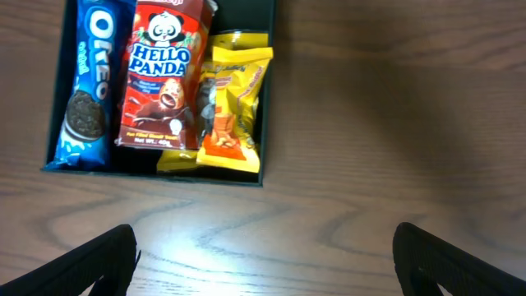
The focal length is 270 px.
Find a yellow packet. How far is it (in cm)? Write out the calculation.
Position in the image: (227, 151)
Edges: (227, 167), (241, 50)
Span in pixels = sqrt((241 - 227)^2 + (167 - 50)^2) = 118 px
Actual span: about 10.5 cm
Depth = focal length * actual span / span in pixels = 270 * 10.5 / 118 = 24.0 cm
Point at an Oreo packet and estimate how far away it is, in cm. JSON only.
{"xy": [104, 16], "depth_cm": 24.5}
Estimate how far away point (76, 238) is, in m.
0.310
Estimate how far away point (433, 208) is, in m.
0.314
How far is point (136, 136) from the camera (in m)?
0.229
